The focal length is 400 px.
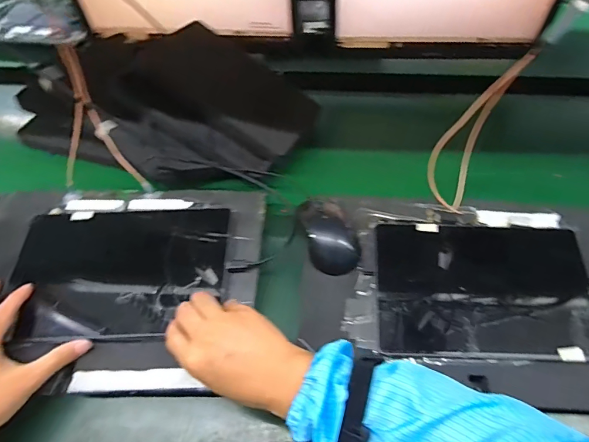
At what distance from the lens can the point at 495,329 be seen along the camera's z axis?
87.0cm

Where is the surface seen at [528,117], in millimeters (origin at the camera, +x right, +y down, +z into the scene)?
(495, -217, 816)

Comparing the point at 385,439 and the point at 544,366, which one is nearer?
the point at 385,439

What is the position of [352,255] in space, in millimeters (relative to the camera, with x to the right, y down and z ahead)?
(73, 43, 488)

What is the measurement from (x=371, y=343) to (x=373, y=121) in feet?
1.537

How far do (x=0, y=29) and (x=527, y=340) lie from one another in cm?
124.1

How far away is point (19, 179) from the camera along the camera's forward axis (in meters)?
0.677

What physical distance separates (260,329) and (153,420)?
0.165 metres

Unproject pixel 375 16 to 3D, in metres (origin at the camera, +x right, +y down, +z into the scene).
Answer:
(0.180, -0.439, 0.877)

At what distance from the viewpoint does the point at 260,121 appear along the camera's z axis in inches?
30.67

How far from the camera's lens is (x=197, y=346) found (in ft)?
1.240

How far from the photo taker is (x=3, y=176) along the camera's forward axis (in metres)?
0.670

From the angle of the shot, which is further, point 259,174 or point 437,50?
point 437,50

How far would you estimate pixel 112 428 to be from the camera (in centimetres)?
43.8

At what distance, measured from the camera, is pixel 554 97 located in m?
0.772

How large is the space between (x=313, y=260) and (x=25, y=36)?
2.481 ft

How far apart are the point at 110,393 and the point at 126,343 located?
0.051 metres

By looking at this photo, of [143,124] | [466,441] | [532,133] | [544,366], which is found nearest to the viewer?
[466,441]

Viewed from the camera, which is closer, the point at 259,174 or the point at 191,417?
the point at 191,417

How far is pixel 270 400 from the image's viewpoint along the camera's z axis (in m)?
0.366

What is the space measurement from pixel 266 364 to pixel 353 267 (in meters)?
0.170

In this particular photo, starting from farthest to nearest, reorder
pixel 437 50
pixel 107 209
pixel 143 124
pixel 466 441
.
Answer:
pixel 437 50, pixel 143 124, pixel 107 209, pixel 466 441

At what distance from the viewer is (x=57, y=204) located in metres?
0.570
